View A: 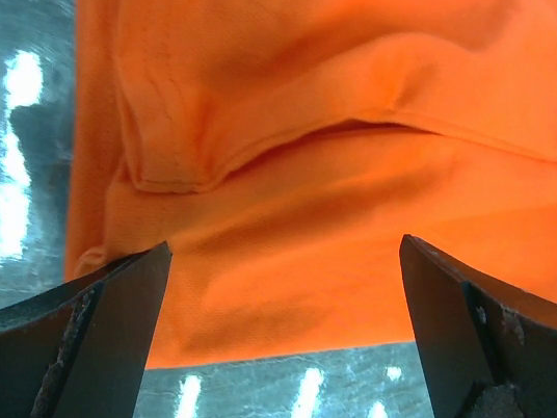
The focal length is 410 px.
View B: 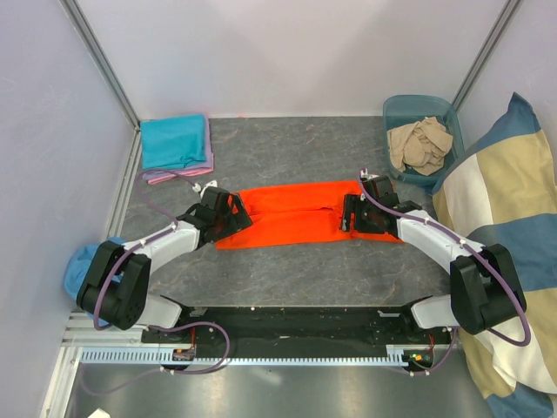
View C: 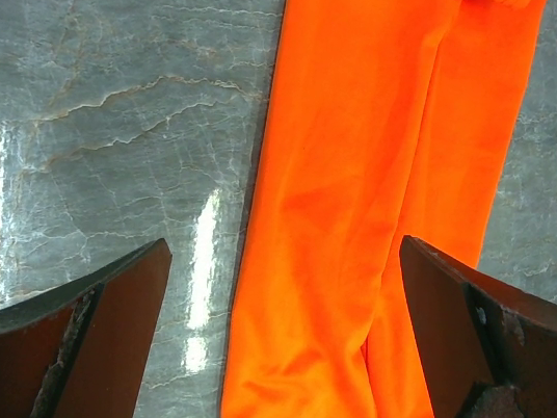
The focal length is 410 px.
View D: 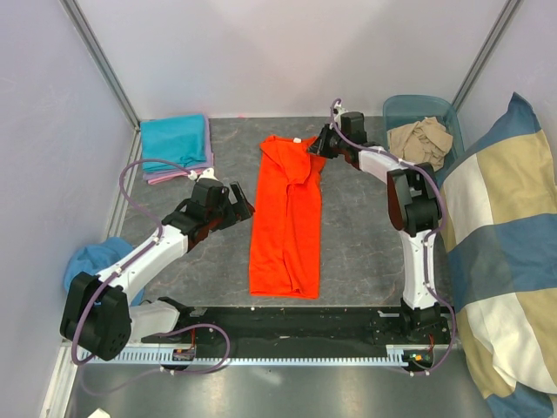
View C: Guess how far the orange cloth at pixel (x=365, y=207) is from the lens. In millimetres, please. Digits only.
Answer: 273
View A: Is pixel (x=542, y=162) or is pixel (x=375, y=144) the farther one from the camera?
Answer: pixel (x=542, y=162)
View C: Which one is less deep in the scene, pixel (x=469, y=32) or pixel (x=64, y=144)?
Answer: pixel (x=64, y=144)
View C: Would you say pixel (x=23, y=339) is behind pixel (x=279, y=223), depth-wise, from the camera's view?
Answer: no
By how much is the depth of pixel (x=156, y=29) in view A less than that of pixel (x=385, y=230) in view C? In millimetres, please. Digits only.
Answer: 153
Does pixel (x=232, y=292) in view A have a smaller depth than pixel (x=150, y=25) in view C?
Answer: yes
